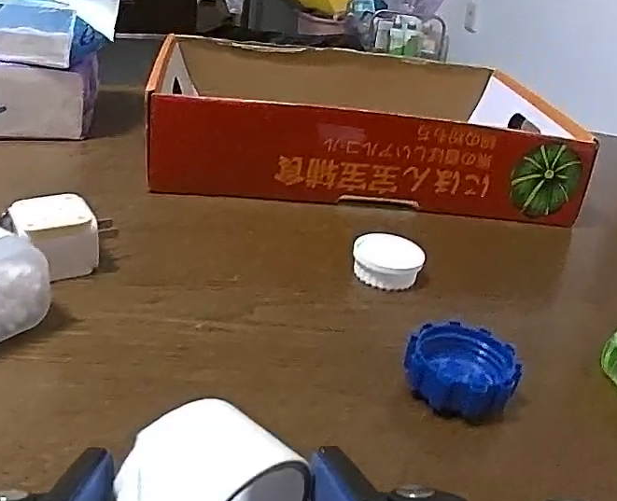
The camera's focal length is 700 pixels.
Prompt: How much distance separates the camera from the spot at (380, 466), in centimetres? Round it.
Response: 27 centimeters.

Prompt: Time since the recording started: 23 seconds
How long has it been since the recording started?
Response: It has been 23 seconds since the recording started.

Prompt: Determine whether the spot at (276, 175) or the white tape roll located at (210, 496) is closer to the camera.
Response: The white tape roll located at (210, 496).

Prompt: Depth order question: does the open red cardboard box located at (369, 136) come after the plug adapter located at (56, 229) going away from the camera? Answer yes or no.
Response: Yes.

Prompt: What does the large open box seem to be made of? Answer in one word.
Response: Cardboard

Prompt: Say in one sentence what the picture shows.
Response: The picture shows a gripper's view of a brown table with an open red box, two caps, a white plug and a few other items.

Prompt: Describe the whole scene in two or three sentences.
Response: A brown tabletop holds an open red box with a green pumpkin picture on it, a white cap, a blue ridged cap and a white plug adapter. A white rounded object sits between the dark gripper fingers at the bottom edge. Behind the table there is a pale wall and some clutter, including bottles in a rack.

